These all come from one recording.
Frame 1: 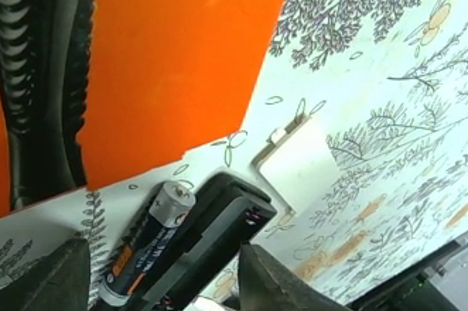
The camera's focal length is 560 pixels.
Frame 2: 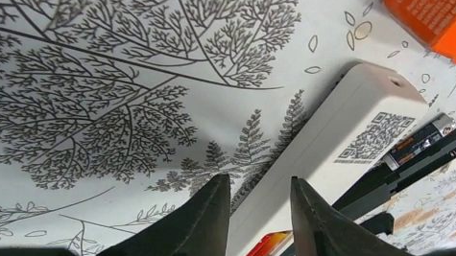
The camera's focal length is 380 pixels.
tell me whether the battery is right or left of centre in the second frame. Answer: Right.
